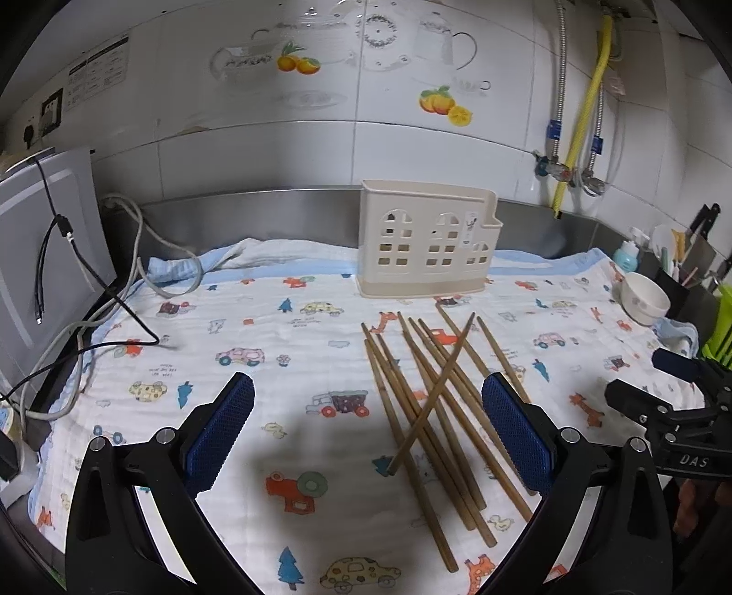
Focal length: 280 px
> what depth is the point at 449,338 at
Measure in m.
0.311 m
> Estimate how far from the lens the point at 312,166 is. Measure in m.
0.402 m
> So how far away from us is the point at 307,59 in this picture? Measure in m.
0.300 m
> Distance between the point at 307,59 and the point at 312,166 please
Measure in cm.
18.0 cm
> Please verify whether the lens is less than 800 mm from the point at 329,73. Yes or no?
Yes
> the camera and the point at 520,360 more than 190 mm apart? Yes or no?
Yes
